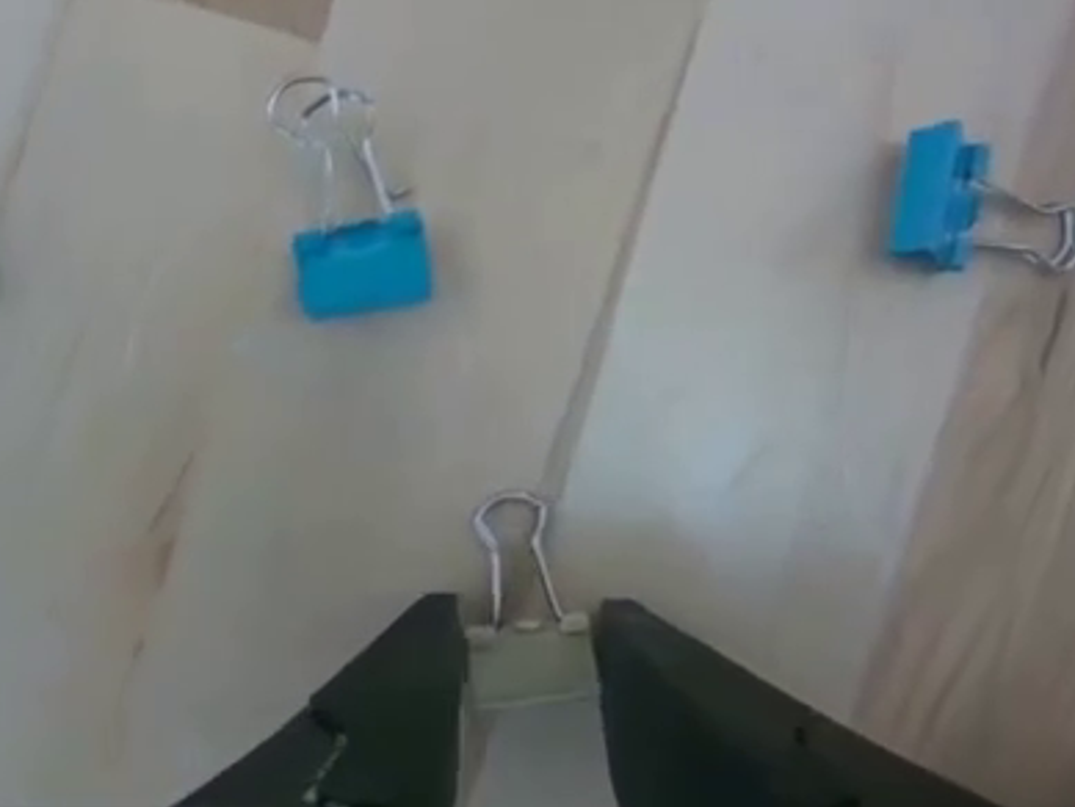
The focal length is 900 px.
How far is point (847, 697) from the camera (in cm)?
9.8
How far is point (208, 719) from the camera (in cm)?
9.6
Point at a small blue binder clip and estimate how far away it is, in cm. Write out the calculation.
Location: (366, 255)
Opposite edges: (333, 83), (369, 310)
Size in the image = √((369 - 333)² + (310 - 83)²) = 230 px
Actual size ≈ 2.3 cm
Depth = focal length × actual size / size in the image = 900 × 2.3 / 230 = 9.0 cm
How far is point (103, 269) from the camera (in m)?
0.09
